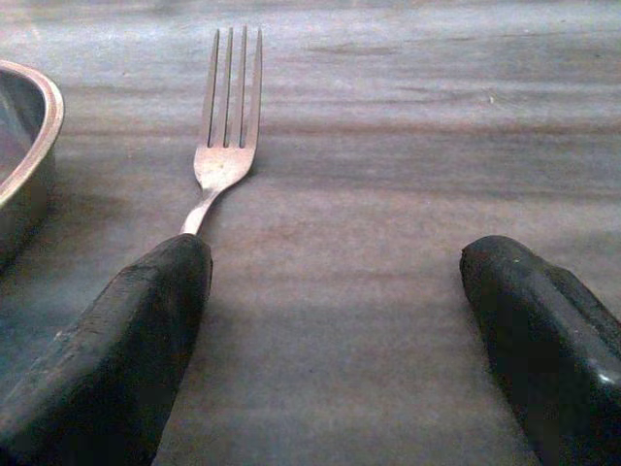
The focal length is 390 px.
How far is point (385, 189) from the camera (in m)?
0.124
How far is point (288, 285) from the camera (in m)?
0.102
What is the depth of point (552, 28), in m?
0.196
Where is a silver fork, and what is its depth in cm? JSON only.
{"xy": [223, 159], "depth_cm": 13.5}
